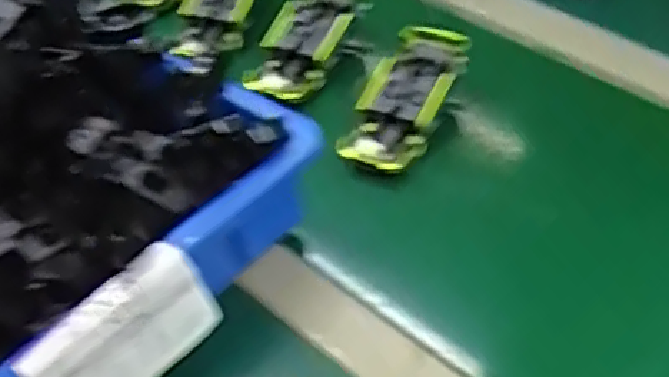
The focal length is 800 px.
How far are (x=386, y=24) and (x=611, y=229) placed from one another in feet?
0.862

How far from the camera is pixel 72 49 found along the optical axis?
0.502 metres

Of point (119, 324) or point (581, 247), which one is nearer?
point (119, 324)

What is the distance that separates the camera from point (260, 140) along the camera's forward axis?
47.9 cm

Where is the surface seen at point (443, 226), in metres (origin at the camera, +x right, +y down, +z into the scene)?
(0.084, 0.029, 0.616)

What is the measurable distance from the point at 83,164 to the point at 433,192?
244 millimetres

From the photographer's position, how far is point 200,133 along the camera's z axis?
48.4 centimetres

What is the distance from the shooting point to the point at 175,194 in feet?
1.564

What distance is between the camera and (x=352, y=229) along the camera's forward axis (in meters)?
0.571

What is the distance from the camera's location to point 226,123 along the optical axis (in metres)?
0.484

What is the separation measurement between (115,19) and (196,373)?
0.232 m

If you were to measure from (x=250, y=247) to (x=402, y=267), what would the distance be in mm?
156

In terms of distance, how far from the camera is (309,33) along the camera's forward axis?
69.9 centimetres

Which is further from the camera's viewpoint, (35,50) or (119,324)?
(35,50)

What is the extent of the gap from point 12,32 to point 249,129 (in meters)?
0.143

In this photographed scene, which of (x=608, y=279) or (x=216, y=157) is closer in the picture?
(x=216, y=157)

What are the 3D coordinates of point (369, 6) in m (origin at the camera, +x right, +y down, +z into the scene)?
(0.031, -0.156, 0.710)

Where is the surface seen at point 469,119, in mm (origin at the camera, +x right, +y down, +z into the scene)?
(111, -56, 660)

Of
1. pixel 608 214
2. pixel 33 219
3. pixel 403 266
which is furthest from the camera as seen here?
pixel 608 214

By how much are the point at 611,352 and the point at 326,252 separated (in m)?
0.295

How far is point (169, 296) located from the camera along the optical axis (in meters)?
0.439

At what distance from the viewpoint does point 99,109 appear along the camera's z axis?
0.509 meters

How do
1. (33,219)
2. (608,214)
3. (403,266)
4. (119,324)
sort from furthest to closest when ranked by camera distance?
(608,214), (403,266), (33,219), (119,324)
